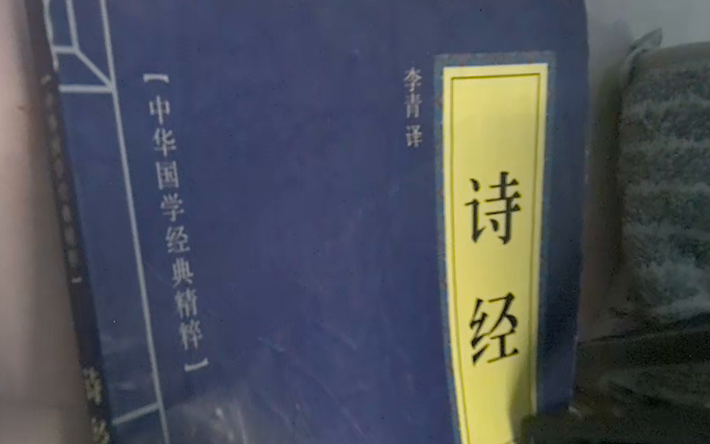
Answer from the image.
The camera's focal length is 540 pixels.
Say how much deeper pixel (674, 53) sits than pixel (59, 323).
0.129 metres

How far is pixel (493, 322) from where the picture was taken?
0.142 metres

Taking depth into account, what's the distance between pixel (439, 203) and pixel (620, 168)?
0.101 metres

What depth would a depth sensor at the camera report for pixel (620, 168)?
0.208 metres

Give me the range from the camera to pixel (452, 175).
0.138 metres

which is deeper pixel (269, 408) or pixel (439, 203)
pixel (439, 203)

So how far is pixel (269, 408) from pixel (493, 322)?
0.066 metres

